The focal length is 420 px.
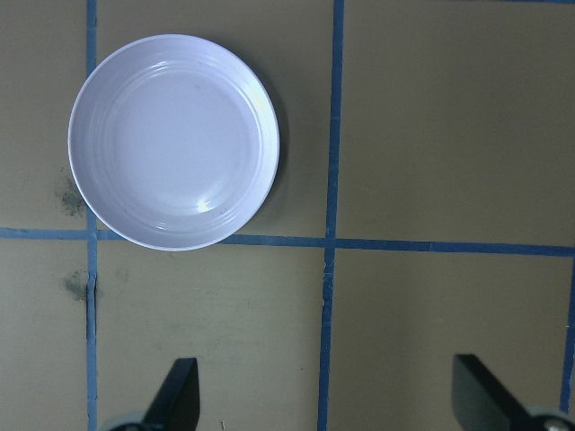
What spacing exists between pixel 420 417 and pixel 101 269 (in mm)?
358

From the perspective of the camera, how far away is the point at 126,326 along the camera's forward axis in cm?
42.7

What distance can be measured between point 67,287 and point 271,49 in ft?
1.04

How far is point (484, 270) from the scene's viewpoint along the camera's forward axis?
16.05 inches

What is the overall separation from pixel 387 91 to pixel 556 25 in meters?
0.17

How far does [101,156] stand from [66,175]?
0.05 metres

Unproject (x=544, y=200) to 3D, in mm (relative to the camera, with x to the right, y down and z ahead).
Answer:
(244, -12, 401)

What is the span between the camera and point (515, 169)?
400 mm

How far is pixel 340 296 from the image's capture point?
415 millimetres

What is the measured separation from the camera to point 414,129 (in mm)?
401

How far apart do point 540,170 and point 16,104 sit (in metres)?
0.52

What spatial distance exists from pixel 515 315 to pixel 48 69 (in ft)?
1.72

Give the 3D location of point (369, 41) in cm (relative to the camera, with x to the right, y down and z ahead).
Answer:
(7.4, -16.4, 39.8)

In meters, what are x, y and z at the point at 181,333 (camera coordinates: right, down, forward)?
(-0.113, 0.123, 0.425)

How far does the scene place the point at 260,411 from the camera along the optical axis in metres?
0.43

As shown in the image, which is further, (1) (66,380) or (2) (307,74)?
(1) (66,380)

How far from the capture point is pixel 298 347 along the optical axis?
421mm

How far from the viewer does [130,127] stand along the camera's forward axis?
0.41 m

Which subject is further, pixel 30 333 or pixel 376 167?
pixel 30 333

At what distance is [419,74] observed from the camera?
1.305 feet
